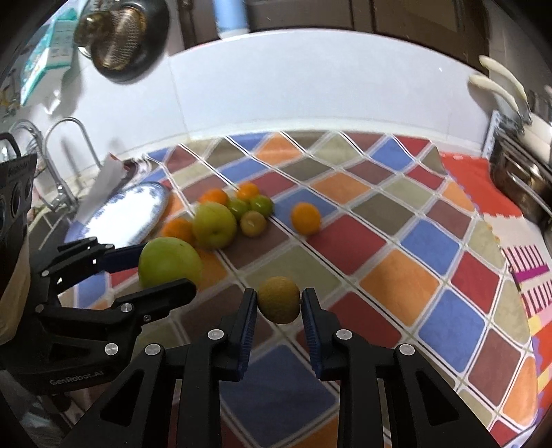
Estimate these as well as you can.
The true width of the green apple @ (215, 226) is five centimetres.
